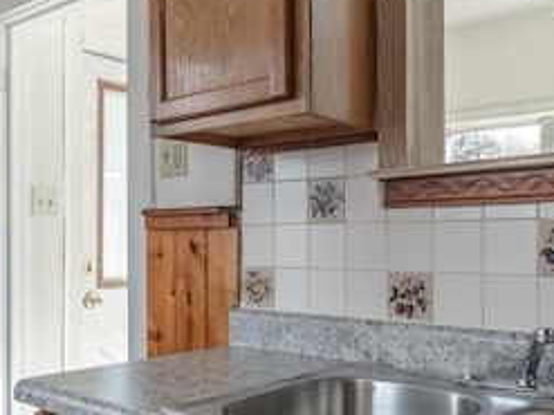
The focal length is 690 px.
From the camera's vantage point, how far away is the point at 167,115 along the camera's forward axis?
1558mm

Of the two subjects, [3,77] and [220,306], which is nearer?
[220,306]

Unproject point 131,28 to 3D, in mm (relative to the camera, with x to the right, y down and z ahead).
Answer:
(-453, -552, 2151)

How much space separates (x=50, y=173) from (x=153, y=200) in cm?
87

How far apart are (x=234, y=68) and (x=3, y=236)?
1.56 metres

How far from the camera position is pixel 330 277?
1606mm

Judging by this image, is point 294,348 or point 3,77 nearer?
point 294,348

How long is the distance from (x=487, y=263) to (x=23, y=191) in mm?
1893

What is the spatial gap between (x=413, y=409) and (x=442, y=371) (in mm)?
114

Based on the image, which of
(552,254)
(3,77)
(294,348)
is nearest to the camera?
(552,254)

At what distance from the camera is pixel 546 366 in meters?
1.27

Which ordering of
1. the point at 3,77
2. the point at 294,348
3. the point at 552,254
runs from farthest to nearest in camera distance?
the point at 3,77
the point at 294,348
the point at 552,254

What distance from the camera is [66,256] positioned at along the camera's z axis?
9.19ft

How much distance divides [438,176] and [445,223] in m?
0.10

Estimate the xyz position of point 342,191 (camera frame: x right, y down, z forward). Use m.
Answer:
(0.15, -0.03, 1.60)

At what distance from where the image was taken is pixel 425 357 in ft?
4.63

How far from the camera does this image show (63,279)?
9.13 feet

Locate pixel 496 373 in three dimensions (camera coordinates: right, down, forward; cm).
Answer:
(42, 32, 130)

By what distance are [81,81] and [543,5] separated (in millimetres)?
2016

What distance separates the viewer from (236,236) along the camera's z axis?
5.90ft

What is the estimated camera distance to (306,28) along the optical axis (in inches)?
52.8

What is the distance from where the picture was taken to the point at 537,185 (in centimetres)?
130

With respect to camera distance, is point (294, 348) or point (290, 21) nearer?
point (290, 21)
